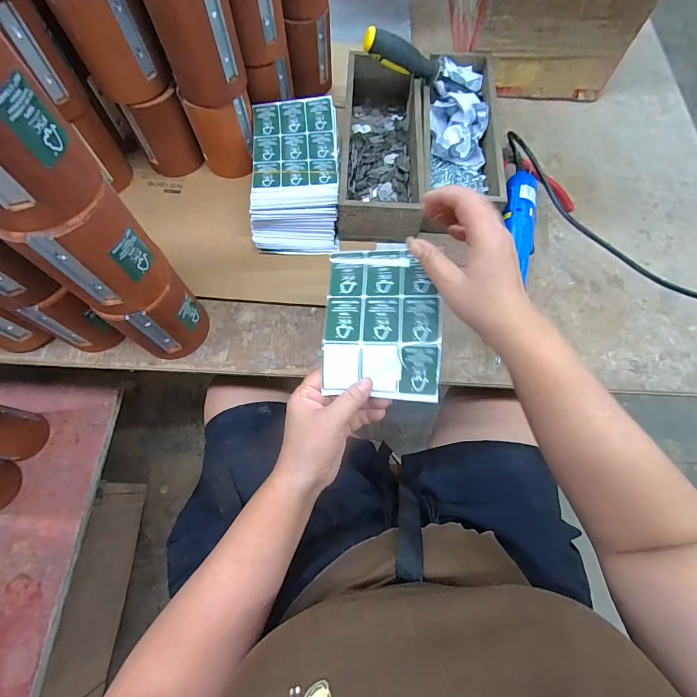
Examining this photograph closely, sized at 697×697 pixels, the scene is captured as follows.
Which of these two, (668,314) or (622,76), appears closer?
(668,314)

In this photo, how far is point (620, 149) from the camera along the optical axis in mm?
536

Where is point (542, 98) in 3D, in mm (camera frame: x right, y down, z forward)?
(313, -404, 570)

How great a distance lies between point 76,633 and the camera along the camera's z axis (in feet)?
2.340

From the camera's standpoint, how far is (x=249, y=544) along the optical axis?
25.9 cm

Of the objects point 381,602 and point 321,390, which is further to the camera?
point 321,390

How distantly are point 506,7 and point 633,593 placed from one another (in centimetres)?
66.1

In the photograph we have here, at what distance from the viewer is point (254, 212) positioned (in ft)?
1.395

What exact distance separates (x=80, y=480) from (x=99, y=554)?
342 millimetres

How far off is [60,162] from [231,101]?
10.48 inches

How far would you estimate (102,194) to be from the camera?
24.9 cm

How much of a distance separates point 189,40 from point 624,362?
582 millimetres

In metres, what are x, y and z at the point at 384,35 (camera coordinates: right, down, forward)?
(0.045, -0.394, 0.444)

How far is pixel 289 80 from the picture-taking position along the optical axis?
483mm

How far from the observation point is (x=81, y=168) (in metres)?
0.239

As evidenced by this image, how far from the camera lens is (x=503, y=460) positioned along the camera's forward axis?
0.426 m

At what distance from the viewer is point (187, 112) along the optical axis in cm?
43.0

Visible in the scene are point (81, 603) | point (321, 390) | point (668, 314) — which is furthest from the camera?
point (81, 603)

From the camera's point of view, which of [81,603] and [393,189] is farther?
[81,603]

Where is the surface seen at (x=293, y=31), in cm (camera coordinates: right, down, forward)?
(-7.4, -42.2, 47.0)

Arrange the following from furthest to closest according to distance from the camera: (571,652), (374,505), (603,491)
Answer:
(374,505) → (603,491) → (571,652)

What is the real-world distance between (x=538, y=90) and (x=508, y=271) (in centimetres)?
51.1

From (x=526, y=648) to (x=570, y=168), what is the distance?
59.2 centimetres
